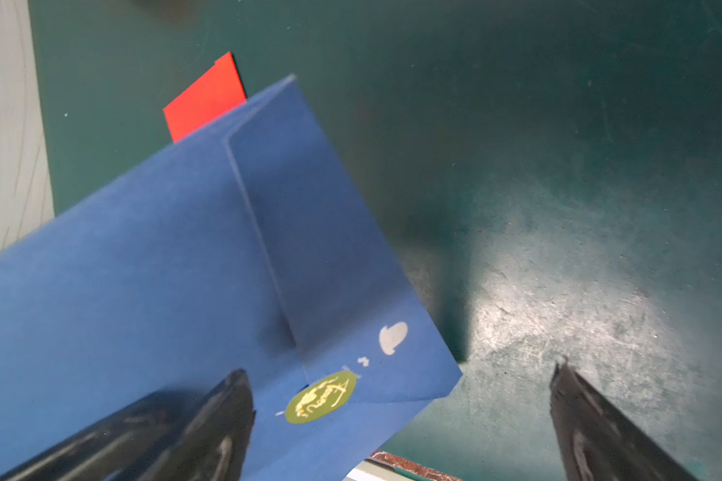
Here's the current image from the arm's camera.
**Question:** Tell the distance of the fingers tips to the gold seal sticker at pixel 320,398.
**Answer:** about 0.054 m

